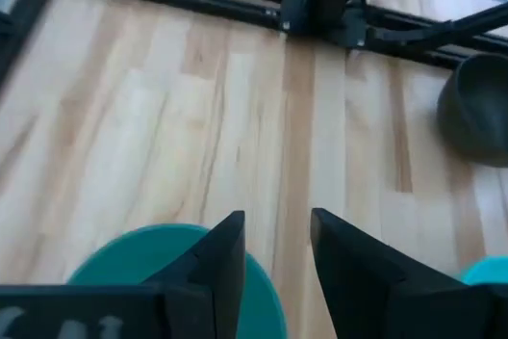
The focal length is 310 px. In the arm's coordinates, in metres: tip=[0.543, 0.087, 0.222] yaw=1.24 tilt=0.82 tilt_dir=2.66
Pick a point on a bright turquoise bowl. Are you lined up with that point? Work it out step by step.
Bright turquoise bowl: at (141, 251)
Spot straight below the gripper: (224, 286)
Offset right in the picture ≈ -0.067 m
Offset up in the picture ≈ 0.014 m
Picture right, in the arm's axes = (cos(yaw), sin(yaw)) = (cos(1.24), sin(1.24)) = (0.325, 0.946)
Picture up, in the arm's axes = (-sin(yaw), cos(yaw)) = (-0.946, 0.325)
Move = offset right × picture right + offset up × picture up = -0.067 × (0.325, 0.946) + 0.014 × (-0.946, 0.325) = (-0.035, -0.059) m
Goal = tip + move = (0.543, 0.087) + (-0.035, -0.059) = (0.508, 0.028) m
Length of the move = √((-0.035)² + (-0.059)²) = 0.069 m
Lined up (within 0.02 m)? 0.069 ≥ 0.02, so no
